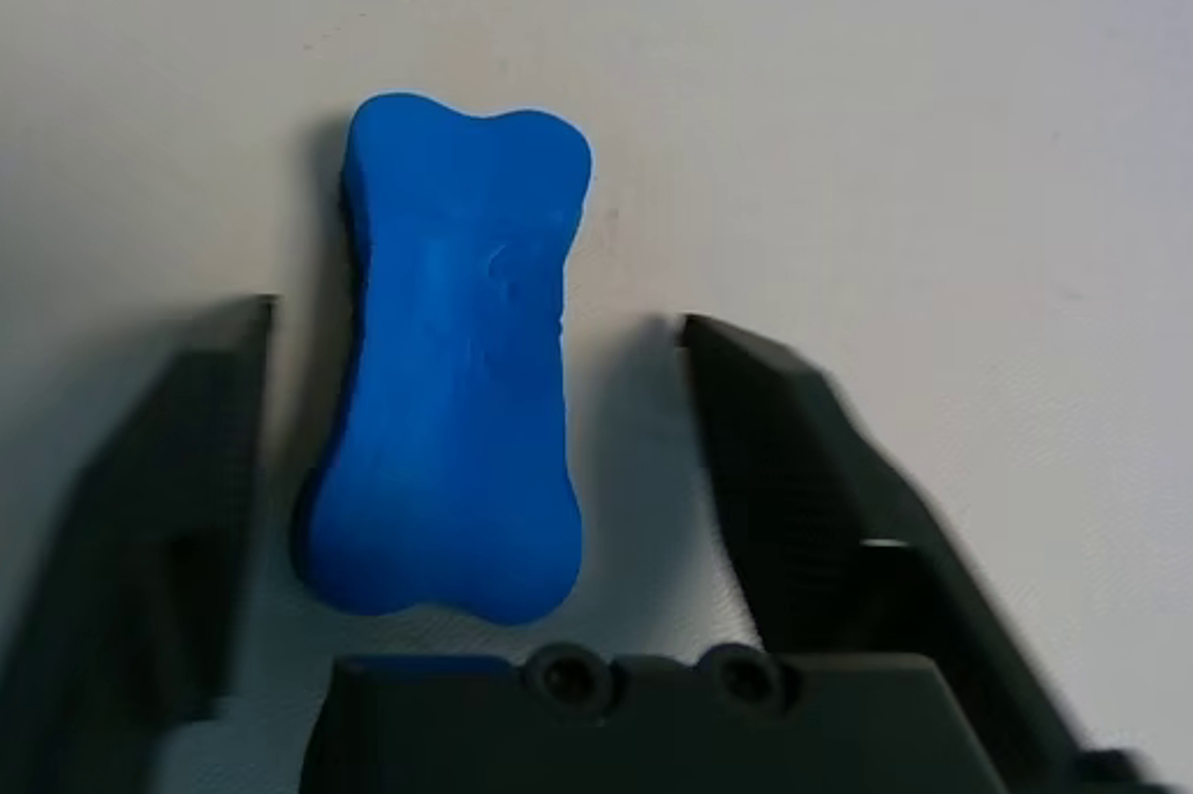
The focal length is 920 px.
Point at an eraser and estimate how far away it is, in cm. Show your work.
Pixel: (455, 366)
Edges: (432, 605), (465, 113)
Apparent size = sqrt((465 - 432)^2 + (605 - 113)^2) = 493 px
Actual size ≈ 7.0 cm
Depth = focal length * actual size / apparent size = 920 * 7.0 / 493 = 13.1 cm
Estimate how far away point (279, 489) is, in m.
0.131
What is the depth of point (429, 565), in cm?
11.3
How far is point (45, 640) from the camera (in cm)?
7.0
